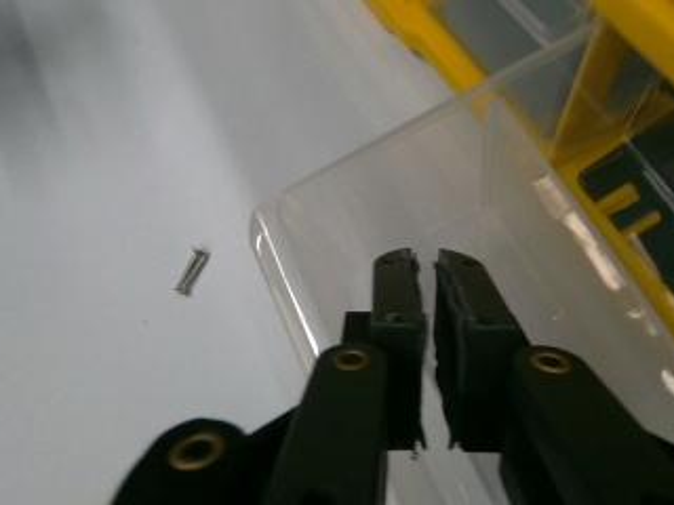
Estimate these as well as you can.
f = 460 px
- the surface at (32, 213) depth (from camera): 29.0 centimeters
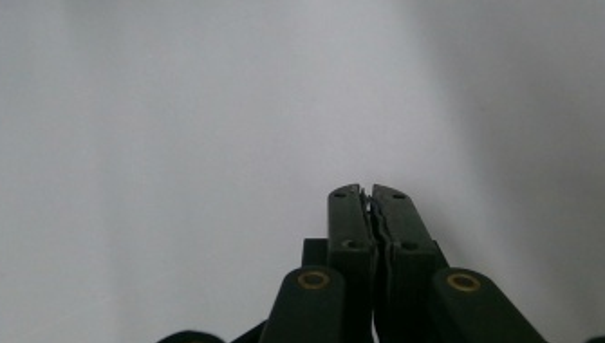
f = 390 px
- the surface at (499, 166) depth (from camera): 11.0 centimeters
